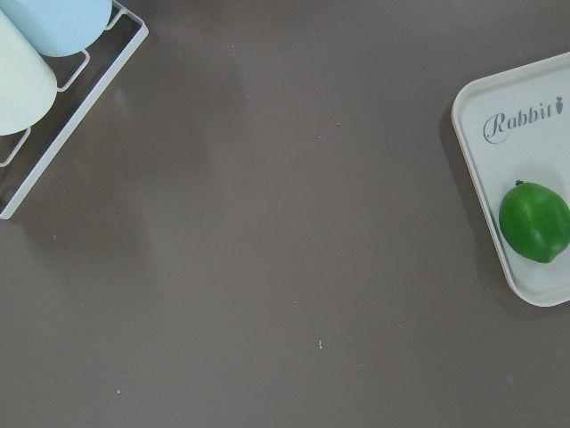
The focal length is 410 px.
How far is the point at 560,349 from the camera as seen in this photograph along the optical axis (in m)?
0.385

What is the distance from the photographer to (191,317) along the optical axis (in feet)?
1.249

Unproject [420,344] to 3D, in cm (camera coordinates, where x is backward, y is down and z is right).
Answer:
(-38.3, 11.8, 12.5)

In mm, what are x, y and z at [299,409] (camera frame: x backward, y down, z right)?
(-376, 175, 13)

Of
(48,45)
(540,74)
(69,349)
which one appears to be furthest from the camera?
(540,74)

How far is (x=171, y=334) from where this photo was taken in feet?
1.244

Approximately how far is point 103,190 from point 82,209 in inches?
1.05

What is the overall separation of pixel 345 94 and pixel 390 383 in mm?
274

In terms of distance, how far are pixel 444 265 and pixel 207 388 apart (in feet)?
0.811

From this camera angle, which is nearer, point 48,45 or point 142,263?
point 48,45

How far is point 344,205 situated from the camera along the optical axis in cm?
39.2

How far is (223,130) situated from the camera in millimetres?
395

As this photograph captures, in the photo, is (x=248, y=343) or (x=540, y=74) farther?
(x=540, y=74)

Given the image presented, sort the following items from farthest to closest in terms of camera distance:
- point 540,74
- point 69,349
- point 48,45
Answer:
point 540,74, point 69,349, point 48,45

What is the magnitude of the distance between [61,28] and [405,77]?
0.297 m

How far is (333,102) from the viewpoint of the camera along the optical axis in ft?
1.311

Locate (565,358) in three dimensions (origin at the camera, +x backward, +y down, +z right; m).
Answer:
(-0.385, 0.133, 0.261)

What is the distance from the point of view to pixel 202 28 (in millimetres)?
403

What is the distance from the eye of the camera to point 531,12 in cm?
41.1

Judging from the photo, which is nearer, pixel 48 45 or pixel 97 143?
pixel 48 45

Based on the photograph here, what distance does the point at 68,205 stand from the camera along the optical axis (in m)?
0.386

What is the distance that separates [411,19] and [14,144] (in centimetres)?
40.0

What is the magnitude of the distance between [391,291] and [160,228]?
22.3cm
